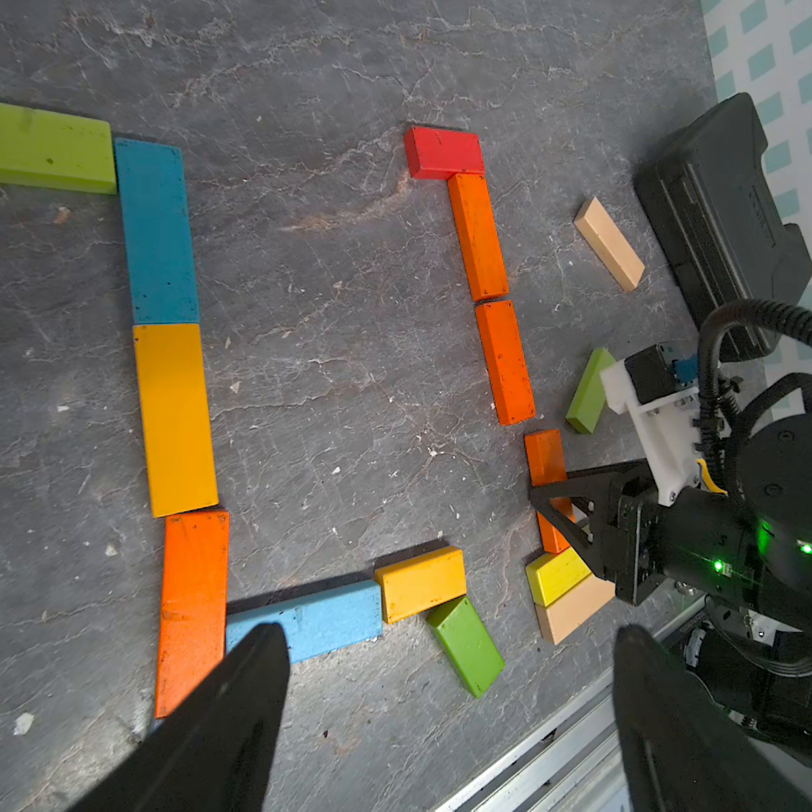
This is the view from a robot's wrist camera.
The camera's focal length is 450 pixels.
> Quick sanity check: is the red block @ column 442, row 150 closer than 20 centimetres to the end effector tips? Reply YES or NO.
NO.
